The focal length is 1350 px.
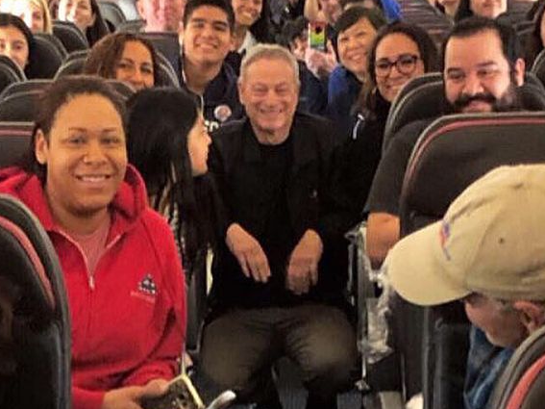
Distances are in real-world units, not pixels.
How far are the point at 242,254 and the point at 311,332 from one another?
40cm

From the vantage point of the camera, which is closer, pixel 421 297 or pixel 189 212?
pixel 421 297

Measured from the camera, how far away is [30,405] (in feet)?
9.69

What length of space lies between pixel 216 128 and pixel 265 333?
39.3 inches

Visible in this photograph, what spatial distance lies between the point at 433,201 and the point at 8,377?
1.45 m

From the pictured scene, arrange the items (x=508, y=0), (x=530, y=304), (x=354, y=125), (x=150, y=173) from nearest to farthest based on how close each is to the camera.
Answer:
(x=530, y=304), (x=150, y=173), (x=354, y=125), (x=508, y=0)

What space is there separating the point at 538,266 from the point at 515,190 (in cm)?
15

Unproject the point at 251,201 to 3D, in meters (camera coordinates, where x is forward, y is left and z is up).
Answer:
(5.30, 0.08, 0.01)

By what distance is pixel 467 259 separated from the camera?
7.99 ft

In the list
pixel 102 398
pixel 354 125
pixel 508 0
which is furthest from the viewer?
pixel 508 0

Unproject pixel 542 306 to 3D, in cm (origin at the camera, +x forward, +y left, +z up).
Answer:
(240, -48, -18)

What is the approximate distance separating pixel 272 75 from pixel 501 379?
126 inches

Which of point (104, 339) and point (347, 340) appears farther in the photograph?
point (347, 340)

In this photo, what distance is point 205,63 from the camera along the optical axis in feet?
21.9

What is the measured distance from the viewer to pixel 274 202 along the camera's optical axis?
5306mm

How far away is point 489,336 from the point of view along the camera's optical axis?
2509 millimetres

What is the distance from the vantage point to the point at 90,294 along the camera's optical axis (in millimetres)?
3669

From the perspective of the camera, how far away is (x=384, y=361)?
4.50 meters

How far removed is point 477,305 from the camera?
249cm

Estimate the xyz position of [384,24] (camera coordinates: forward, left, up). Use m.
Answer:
(6.83, -0.57, 0.90)

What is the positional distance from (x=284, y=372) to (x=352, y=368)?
46.0 inches

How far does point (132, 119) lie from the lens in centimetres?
448
